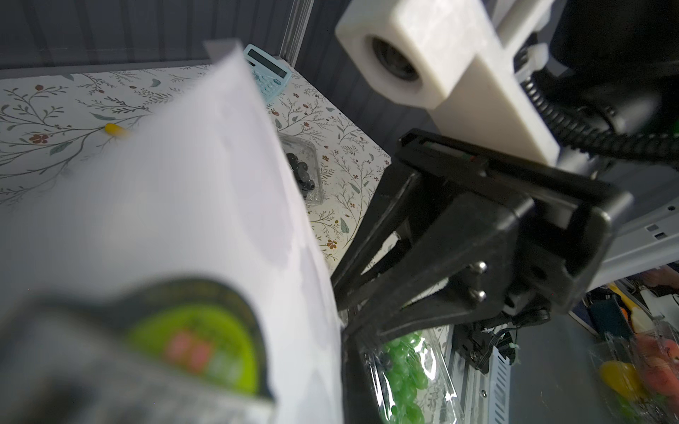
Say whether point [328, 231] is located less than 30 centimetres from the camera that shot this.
No
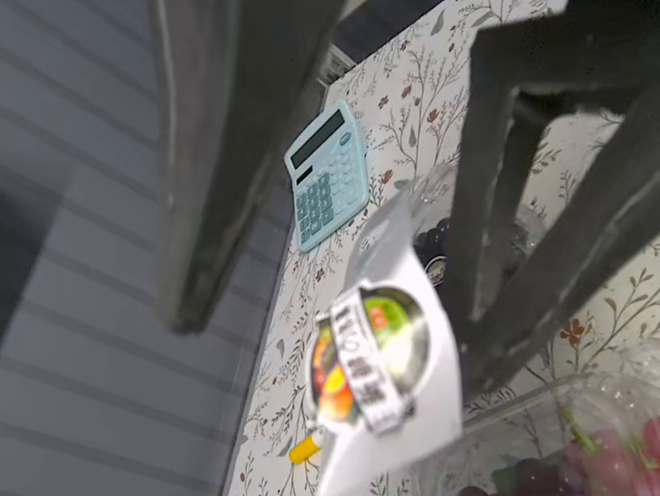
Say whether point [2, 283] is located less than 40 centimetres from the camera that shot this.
No
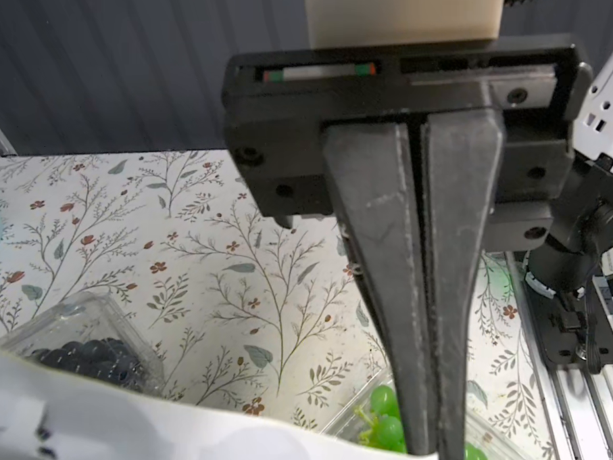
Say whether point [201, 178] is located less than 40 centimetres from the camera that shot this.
No
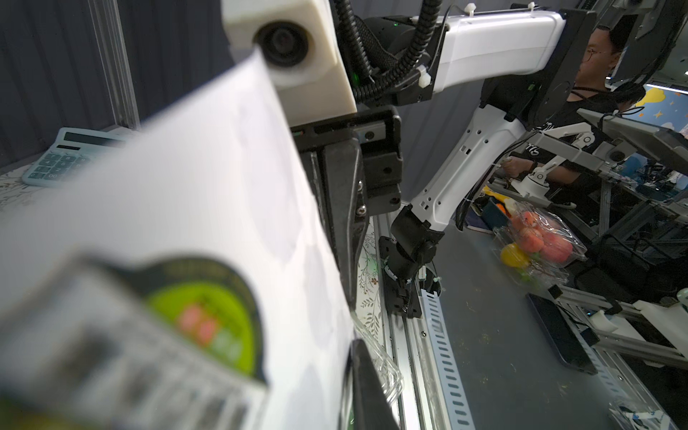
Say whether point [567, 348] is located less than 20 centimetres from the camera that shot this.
No
